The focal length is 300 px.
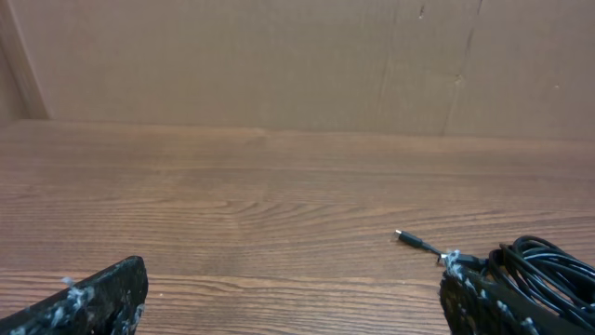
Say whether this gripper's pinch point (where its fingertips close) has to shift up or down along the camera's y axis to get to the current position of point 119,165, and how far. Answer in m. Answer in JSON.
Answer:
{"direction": "up", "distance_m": 0.038}

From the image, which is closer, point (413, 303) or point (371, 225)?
point (413, 303)

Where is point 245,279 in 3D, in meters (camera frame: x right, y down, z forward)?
(-0.052, 0.109, 0.296)

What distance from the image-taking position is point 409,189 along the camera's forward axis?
44.6cm

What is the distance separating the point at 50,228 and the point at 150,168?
0.496 feet

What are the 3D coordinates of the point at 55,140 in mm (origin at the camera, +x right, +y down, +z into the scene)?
(-440, -49, 540)

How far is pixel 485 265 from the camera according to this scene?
0.31 m

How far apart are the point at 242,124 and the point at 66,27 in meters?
0.35

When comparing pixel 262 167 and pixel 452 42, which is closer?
pixel 262 167

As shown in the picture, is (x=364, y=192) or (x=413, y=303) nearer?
(x=413, y=303)

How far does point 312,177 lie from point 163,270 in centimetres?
24.3

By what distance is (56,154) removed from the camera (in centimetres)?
49.7

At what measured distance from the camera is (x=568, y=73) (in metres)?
0.57

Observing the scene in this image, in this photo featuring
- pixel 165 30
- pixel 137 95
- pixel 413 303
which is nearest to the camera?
pixel 413 303

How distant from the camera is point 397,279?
30.3cm

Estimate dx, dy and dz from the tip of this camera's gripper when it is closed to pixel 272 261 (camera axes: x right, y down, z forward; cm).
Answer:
(-2.6, 6.4, 22.2)

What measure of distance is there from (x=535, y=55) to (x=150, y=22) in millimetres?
708

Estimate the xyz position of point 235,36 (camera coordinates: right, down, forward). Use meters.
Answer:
(-0.113, -0.236, 0.541)

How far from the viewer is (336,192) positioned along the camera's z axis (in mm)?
432

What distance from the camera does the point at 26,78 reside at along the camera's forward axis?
0.58m

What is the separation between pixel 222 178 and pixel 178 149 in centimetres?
13.2

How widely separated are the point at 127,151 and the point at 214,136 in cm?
15.0

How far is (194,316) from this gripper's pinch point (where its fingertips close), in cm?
21.0

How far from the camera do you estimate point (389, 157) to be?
20.84 inches

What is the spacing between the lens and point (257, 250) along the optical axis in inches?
12.98

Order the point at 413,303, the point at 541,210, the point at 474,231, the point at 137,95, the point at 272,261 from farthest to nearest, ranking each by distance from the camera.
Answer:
the point at 137,95
the point at 541,210
the point at 474,231
the point at 272,261
the point at 413,303

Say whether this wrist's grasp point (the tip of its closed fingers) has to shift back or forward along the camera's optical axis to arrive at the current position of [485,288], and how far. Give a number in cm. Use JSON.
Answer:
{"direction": "back", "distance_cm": 2.0}
